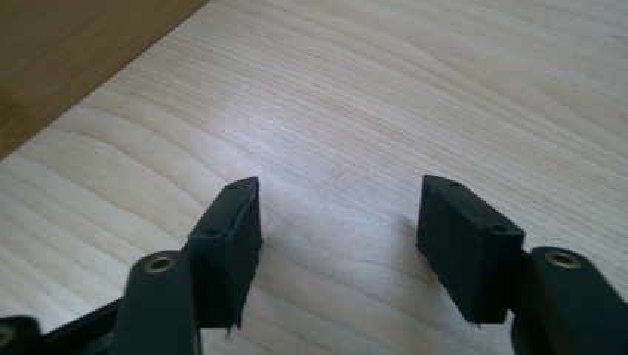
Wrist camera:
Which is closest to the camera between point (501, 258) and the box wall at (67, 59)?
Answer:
Point (501, 258).
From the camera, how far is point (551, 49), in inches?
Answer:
6.1 in.
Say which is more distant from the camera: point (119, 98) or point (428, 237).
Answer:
Point (119, 98).
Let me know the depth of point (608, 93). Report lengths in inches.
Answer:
5.5 in.
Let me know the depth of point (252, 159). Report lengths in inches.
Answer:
5.0 in.
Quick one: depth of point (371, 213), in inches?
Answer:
4.5 in.
